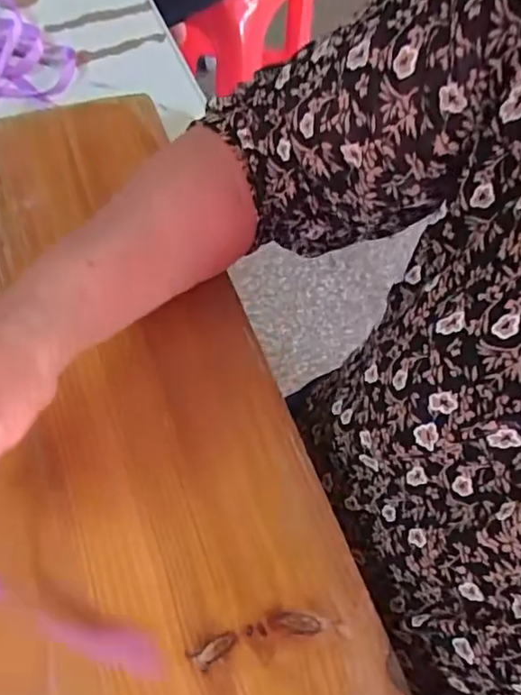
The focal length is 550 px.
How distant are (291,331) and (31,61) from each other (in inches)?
33.06

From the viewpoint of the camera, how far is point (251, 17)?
1161mm

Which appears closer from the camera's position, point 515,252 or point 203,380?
point 515,252

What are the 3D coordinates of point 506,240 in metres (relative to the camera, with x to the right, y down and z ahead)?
(0.095, -0.039, 0.249)

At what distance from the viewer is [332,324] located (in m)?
1.297

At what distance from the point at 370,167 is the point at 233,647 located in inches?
9.73

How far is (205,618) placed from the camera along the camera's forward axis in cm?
26.5

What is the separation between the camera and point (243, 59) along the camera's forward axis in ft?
4.402

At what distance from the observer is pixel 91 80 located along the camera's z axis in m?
0.523

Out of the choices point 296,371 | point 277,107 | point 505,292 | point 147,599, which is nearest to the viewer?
point 505,292

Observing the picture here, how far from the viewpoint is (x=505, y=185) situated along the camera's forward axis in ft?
0.843

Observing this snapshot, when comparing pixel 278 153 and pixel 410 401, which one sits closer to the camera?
pixel 410 401

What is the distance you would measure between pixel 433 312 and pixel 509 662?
163mm

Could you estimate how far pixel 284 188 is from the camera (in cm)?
33.6

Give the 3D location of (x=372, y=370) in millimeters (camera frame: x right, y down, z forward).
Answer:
(58, 16, 313)

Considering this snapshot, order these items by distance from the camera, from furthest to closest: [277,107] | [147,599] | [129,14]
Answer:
[129,14] > [277,107] > [147,599]

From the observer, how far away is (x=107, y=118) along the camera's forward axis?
17.21 inches

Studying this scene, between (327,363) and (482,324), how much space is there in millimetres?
1004

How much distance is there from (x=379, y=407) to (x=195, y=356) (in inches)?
4.37

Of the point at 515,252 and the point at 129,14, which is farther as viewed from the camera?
the point at 129,14

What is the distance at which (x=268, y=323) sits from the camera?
128.4 centimetres

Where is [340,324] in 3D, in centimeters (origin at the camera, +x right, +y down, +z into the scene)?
(16.7, -3.7, 129.8)
